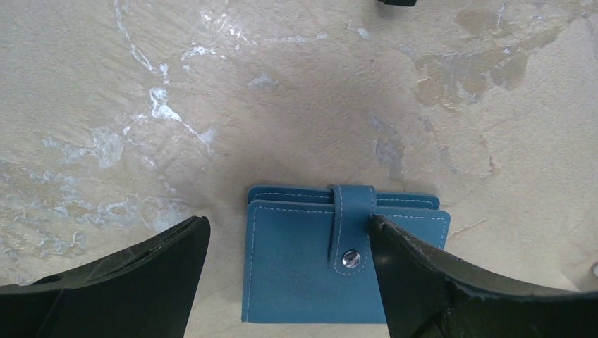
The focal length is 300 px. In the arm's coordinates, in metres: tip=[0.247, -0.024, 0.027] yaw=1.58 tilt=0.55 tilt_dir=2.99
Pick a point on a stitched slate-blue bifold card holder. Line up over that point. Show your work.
Stitched slate-blue bifold card holder: pixel (310, 282)
Spot straight below the gripper: (287, 223)
Gap right in the image ≈ 0.012 m
Gap up in the image ≈ -0.034 m
Image right, in the arm's axes = (cos(yaw), sin(yaw)) = (cos(1.58), sin(1.58)) = (-0.009, 1.000)
Image up, in the arm's axes = (-sin(yaw), cos(yaw)) = (-1.000, -0.009)
Move = gap right × image right + gap up × image up = 0.012 × (-0.009, 1.000) + (-0.034) × (-1.000, -0.009) = (0.034, 0.012) m
Goal = tip + move = (0.247, -0.024) + (0.034, 0.012) = (0.281, -0.012) m
Length of the move = √(0.034² + 0.012²) = 0.036 m
Lined up to begin with (within 0.02 m)? 0.036 ≥ 0.02, so no
